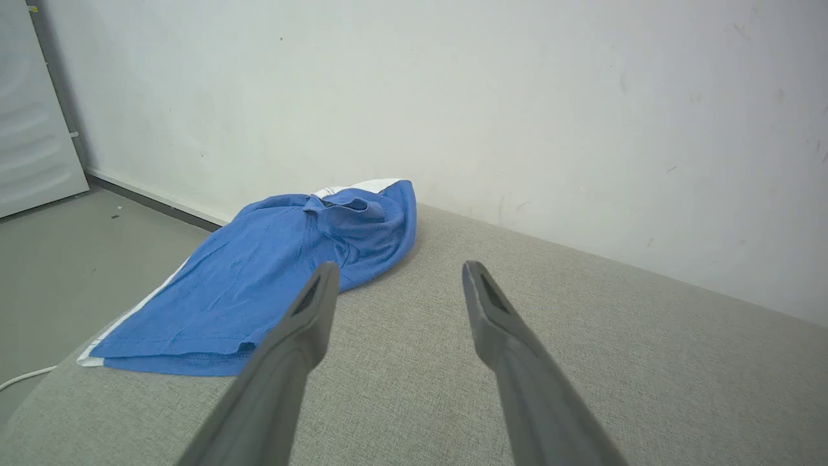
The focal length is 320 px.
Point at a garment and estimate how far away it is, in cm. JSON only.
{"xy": [191, 332], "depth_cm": 25.4}
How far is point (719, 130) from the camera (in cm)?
45.3
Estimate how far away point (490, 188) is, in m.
0.630
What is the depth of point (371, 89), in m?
0.637
